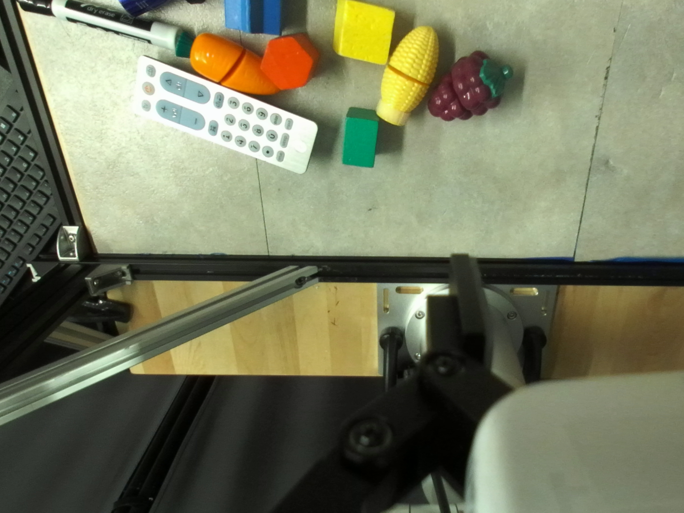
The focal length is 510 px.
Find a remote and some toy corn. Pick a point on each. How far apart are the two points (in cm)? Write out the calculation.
Remote: at (180, 100), depth ~ 41.7 cm
Toy corn: at (408, 77), depth ~ 39.2 cm
Offset across the image ~ 18.8 cm
Depth offset = 41.7 - 39.2 = 2.5 cm
Distance = sqrt(offset across the image**2 + depth offset**2) = sqrt(18.8**2 + 2.5**2) = 19.0 cm
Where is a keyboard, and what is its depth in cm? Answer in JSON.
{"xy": [5, 223], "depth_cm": 49.1}
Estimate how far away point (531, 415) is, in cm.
7.6
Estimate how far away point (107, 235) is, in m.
0.499
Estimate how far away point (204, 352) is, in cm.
56.9
